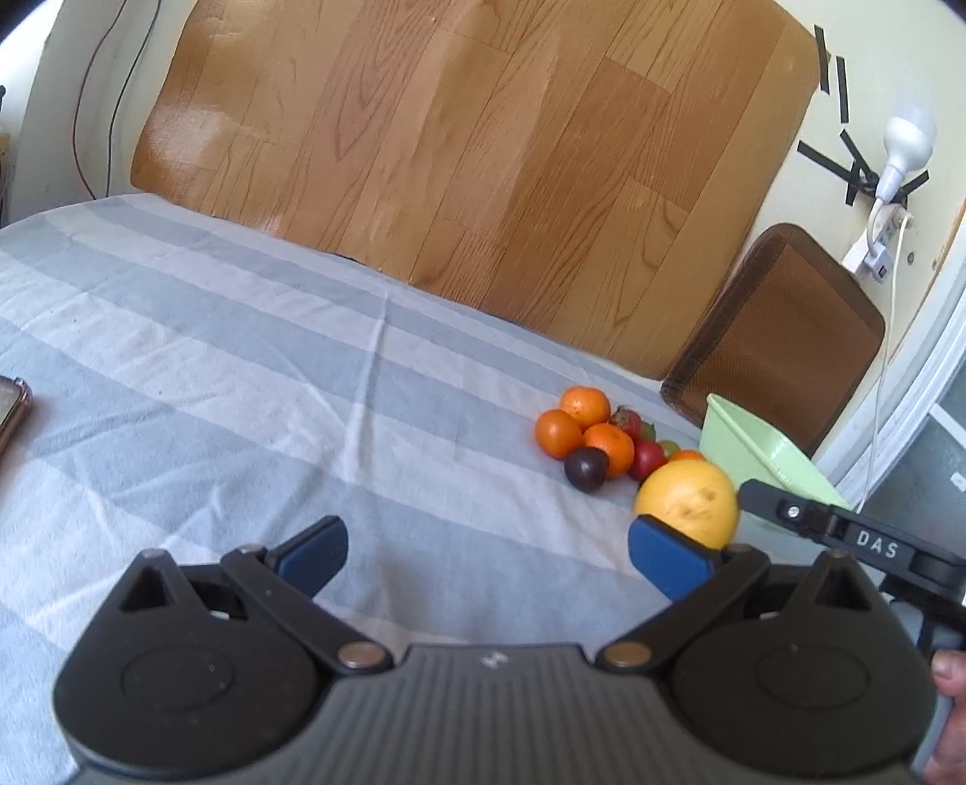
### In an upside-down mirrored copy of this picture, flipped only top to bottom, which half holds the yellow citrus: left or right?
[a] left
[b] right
[b] right

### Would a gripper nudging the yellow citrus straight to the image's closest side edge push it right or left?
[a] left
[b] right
[b] right

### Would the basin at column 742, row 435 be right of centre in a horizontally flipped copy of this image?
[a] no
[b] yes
[a] no

